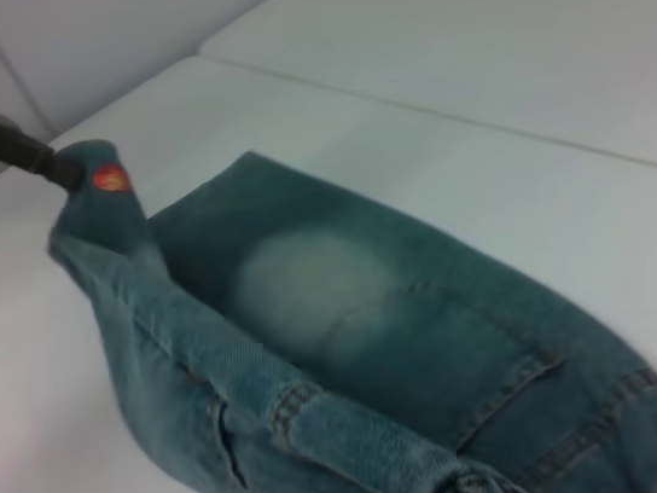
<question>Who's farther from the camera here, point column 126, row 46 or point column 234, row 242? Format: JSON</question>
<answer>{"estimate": "point column 126, row 46"}</answer>
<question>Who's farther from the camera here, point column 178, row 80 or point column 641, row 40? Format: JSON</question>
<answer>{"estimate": "point column 178, row 80"}</answer>
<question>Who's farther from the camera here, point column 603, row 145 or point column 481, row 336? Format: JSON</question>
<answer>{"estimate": "point column 603, row 145"}</answer>
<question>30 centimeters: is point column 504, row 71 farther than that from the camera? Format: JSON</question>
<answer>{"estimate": true}</answer>
